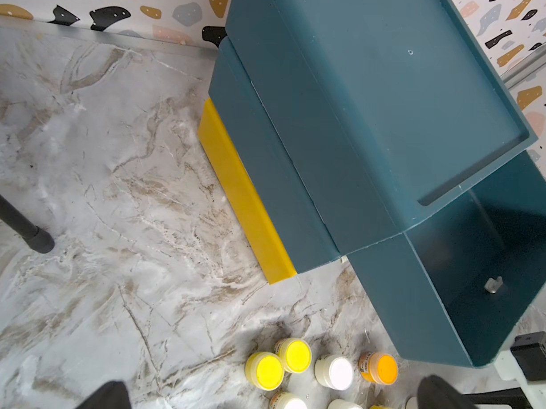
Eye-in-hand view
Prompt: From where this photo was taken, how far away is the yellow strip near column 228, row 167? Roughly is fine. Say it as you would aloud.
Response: Thirty-three centimetres

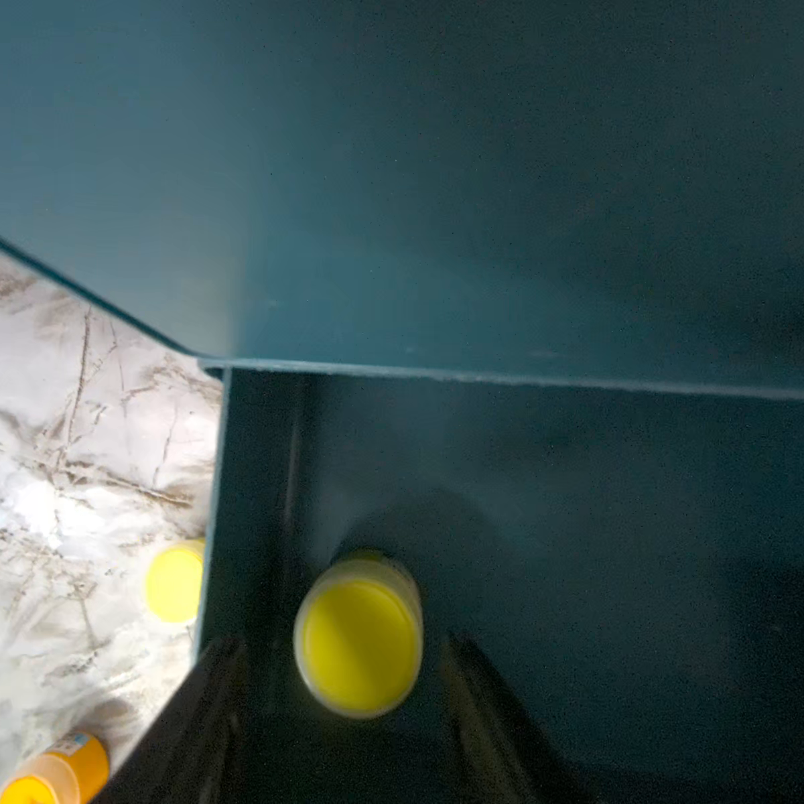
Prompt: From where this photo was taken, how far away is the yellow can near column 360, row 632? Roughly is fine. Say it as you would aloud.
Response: Twelve centimetres

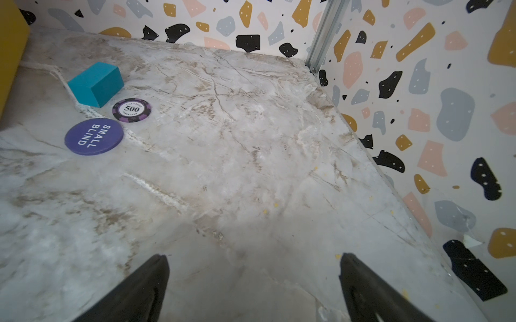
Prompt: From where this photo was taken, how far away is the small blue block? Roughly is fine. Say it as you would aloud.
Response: Twenty centimetres

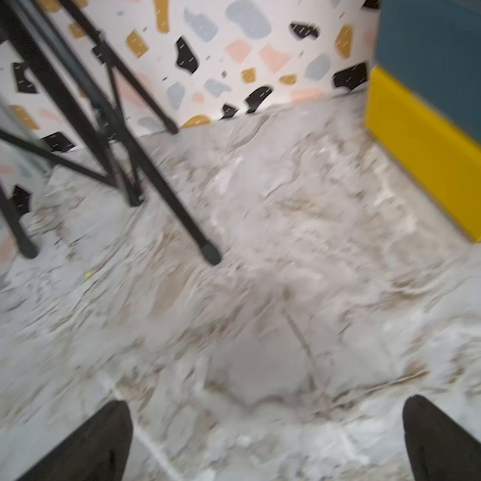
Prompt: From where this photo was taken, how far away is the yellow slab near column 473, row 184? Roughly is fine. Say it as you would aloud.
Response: Twenty-five centimetres

